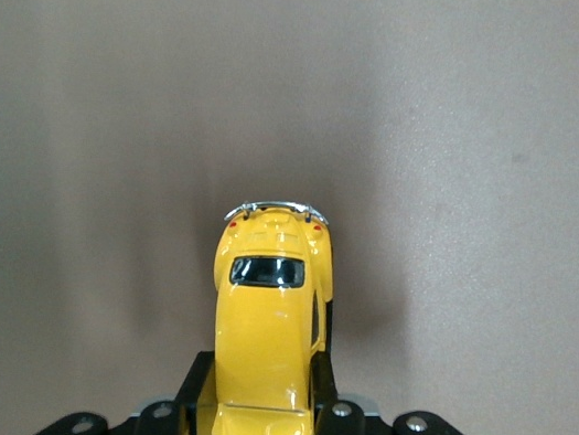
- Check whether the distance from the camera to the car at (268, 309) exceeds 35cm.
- No
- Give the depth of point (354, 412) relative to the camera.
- About 11.6cm
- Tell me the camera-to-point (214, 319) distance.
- About 18.3cm
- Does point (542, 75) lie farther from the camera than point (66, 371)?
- No
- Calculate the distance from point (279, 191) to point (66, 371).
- About 12.8cm
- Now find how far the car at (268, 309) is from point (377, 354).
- About 6.2cm
